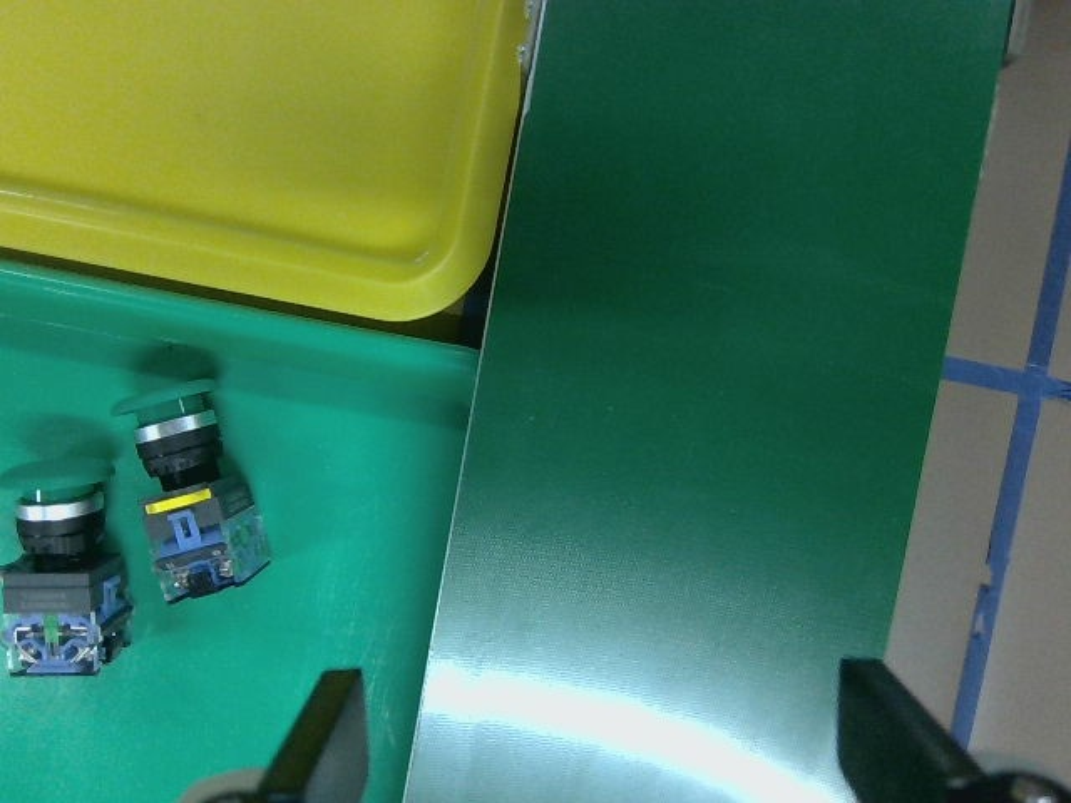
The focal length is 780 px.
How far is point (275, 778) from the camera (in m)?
0.110
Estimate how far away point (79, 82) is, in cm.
30.4
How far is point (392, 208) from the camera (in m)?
0.313
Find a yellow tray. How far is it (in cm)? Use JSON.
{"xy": [288, 151], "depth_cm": 30.9}
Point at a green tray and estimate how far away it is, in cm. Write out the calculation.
Pixel: (343, 419)
Opposite edges: (237, 308), (237, 767)
Size in the image = 767 - 308 = 459 px
Real size: about 18.8 cm
Depth = focal length * real size / size in the image = 780 * 18.8 / 459 = 31.9 cm
